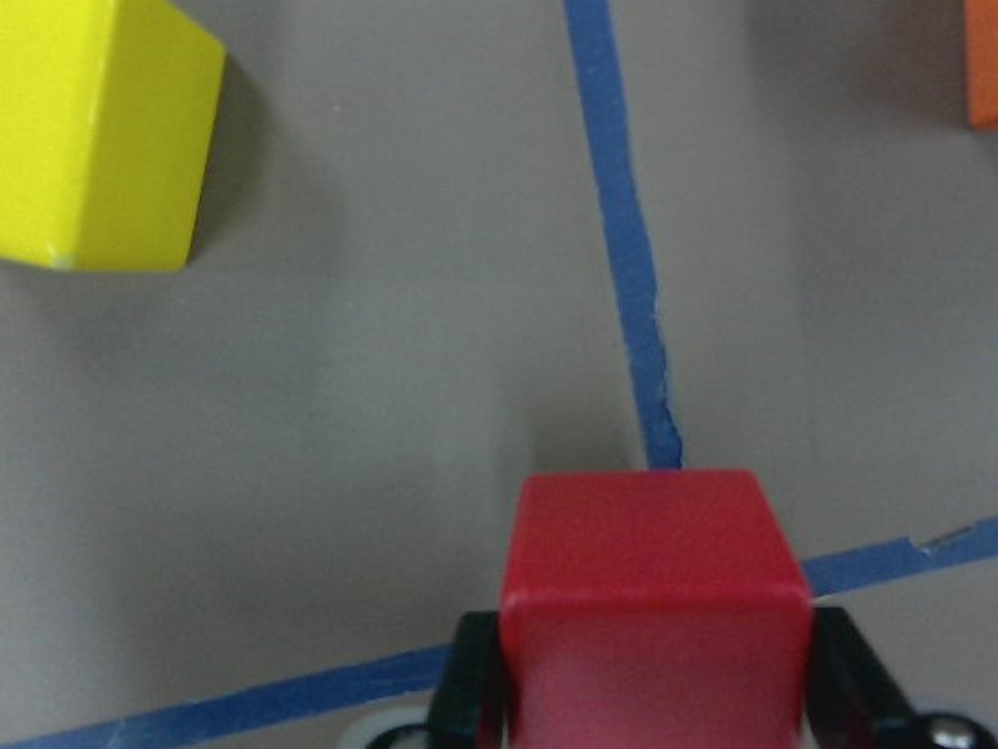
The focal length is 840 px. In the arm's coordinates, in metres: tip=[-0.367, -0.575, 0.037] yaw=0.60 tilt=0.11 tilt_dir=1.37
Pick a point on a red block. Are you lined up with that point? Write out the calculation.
Red block: at (655, 622)
Where the gripper would land: (650, 654)
Error right in the picture ≈ -0.003 m
Error up in the picture ≈ 0.015 m
Picture right, in the arm's axes = (cos(yaw), sin(yaw)) = (cos(0.60), sin(0.60)) = (0.825, 0.565)
Picture up, in the arm's axes = (-sin(yaw), cos(yaw)) = (-0.565, 0.825)
Move = error right × picture right + error up × picture up = -0.003 × (0.825, 0.565) + 0.015 × (-0.565, 0.825) = (-0.011, 0.011) m
Goal = tip + move = (-0.367, -0.575) + (-0.011, 0.011) = (-0.378, -0.564) m
Length of the move = √((-0.011)² + 0.011²) = 0.016 m
Lined up (within 0.02 m)? 0.016 < 0.02, so yes
